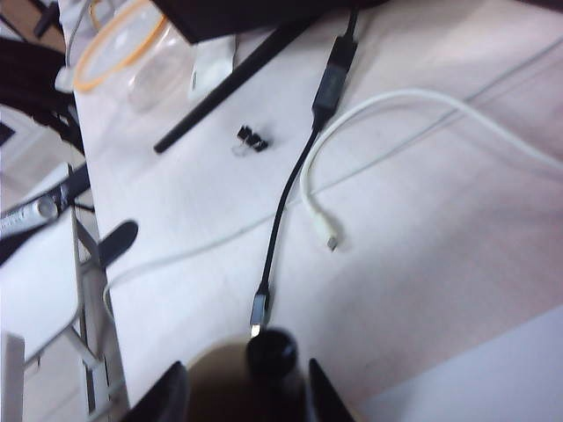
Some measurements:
distance gripper fingertips→the binder clip near x=252, y=140?
=> 281 millimetres
